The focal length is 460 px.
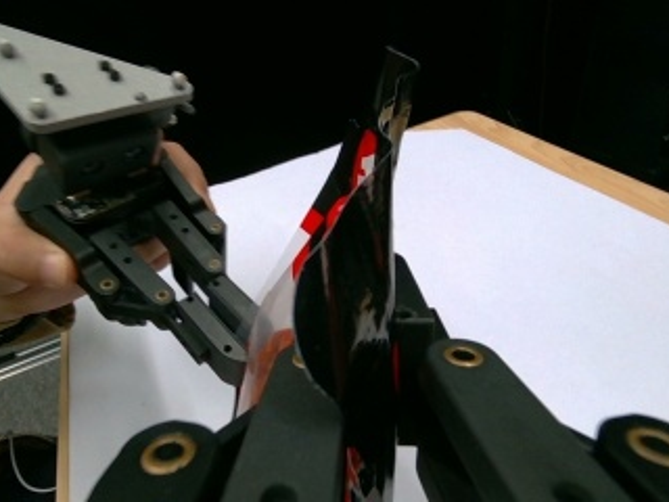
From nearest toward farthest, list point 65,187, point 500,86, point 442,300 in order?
point 65,187 → point 442,300 → point 500,86

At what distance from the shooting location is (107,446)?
297 millimetres

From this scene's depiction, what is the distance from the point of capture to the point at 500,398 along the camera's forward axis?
6.2 centimetres

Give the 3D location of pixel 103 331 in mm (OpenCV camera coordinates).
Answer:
(-200, 70, 385)

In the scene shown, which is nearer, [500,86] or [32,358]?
[32,358]

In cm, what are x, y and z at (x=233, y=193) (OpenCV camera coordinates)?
(-12.2, -6.9, 54.2)

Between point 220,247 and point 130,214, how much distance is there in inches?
1.77

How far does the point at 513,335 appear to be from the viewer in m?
0.331

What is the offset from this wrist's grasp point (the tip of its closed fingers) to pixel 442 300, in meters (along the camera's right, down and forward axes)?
(0.081, 0.033, 0.255)

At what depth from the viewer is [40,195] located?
19.6 centimetres

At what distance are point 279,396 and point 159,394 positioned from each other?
298 millimetres

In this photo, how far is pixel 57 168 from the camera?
0.180m

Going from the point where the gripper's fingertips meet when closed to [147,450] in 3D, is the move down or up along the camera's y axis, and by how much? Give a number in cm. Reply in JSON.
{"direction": "down", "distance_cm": 1.8}

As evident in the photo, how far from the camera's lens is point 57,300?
261 mm

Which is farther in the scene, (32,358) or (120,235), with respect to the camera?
(32,358)

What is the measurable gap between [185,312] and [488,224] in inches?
13.09

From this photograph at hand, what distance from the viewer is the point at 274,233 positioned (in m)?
0.467

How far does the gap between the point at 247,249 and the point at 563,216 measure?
11.91 inches

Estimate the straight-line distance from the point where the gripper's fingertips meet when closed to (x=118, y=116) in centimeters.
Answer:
12.1

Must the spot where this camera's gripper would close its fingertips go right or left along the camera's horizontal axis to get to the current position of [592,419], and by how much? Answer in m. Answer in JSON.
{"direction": "right", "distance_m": 0.149}

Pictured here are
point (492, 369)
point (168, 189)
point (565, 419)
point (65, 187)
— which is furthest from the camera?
point (565, 419)

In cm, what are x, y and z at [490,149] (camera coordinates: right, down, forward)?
(18.7, -12.2, 55.2)

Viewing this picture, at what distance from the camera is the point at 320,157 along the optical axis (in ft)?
1.929

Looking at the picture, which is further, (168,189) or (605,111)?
(605,111)

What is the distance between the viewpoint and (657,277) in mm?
359

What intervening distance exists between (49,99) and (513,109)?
5.024 ft

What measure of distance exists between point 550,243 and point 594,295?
0.222ft
